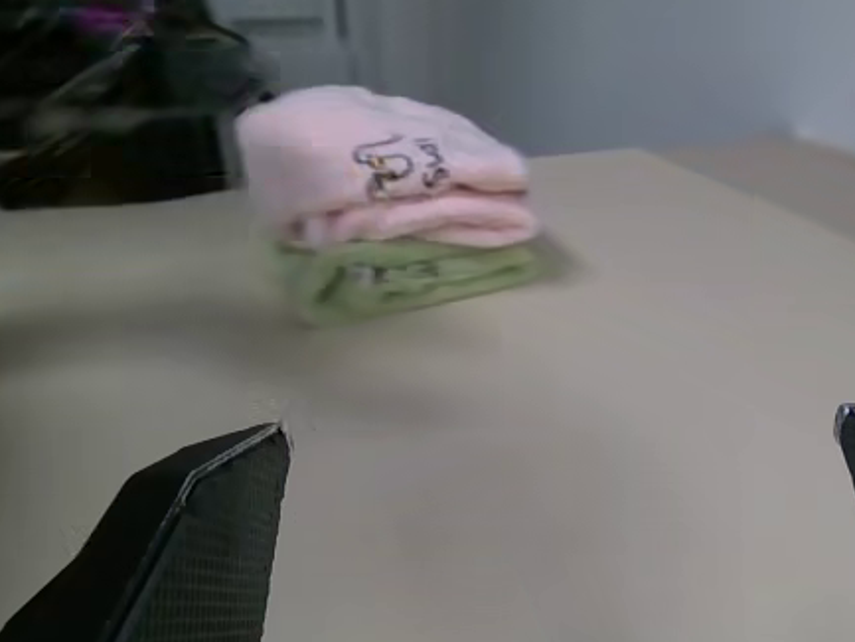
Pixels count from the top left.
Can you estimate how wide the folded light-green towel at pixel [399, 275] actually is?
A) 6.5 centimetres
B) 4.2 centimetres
B
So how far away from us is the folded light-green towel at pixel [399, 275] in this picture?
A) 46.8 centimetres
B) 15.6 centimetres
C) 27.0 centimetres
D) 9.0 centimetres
A
